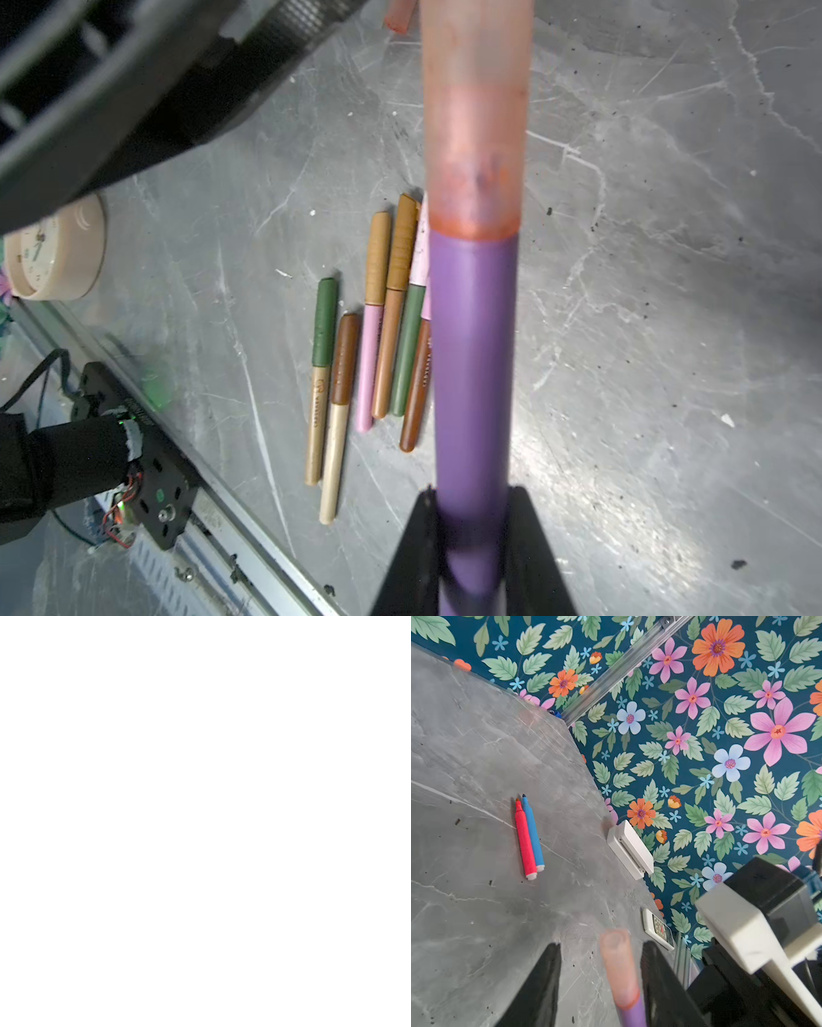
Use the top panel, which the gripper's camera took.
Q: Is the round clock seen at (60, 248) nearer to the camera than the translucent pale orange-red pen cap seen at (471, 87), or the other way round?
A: Looks like the translucent pale orange-red pen cap.
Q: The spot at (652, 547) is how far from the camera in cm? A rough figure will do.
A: Roughly 19 centimetres from the viewpoint.
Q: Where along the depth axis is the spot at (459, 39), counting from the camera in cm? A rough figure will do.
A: Roughly 5 centimetres from the viewpoint.
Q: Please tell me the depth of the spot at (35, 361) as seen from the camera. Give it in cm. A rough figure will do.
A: The spot at (35, 361) sits about 55 centimetres away.
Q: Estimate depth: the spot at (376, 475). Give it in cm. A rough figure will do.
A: About 28 centimetres.
